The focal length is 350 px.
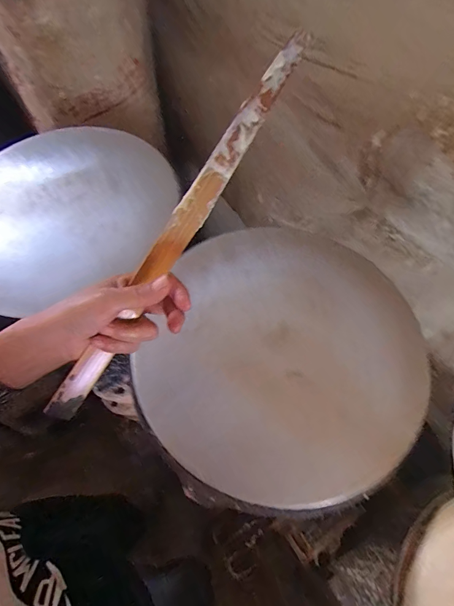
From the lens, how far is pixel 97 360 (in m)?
0.317

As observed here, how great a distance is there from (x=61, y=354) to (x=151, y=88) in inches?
31.95

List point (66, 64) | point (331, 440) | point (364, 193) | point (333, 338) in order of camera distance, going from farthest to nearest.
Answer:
point (66, 64) > point (364, 193) > point (333, 338) > point (331, 440)

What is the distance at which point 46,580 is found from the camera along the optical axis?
0.309 m

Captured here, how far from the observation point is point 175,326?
1.014ft

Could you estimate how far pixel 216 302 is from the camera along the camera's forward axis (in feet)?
1.643

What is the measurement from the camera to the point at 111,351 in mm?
317

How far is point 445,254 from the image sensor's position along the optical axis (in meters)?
0.590

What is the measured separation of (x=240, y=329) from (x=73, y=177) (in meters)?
0.399

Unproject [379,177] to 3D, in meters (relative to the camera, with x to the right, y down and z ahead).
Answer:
(0.252, -0.207, 0.579)

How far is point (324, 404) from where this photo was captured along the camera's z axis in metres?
0.451

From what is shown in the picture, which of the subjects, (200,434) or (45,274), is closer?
(200,434)

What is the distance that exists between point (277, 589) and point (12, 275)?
1.171m

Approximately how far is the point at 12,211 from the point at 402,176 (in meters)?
0.641

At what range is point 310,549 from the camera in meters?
0.763

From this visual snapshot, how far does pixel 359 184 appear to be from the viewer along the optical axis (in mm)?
624

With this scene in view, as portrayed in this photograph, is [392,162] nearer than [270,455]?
No

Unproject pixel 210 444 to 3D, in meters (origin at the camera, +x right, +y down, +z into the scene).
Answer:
(-0.020, 0.176, 0.439)

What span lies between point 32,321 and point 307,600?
1208 mm

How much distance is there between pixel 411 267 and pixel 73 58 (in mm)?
780

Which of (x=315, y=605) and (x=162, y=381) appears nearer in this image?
(x=162, y=381)

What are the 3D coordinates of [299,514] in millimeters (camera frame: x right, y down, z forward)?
(82, 240, 397)

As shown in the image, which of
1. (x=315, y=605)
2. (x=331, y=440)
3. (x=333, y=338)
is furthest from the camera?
(x=315, y=605)
